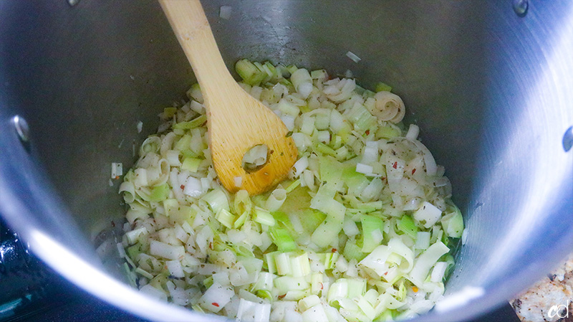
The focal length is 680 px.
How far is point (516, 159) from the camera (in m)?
0.420
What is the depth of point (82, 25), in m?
0.421
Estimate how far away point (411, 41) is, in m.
0.483
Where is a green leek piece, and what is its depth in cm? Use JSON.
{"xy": [369, 230], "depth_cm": 46.9}
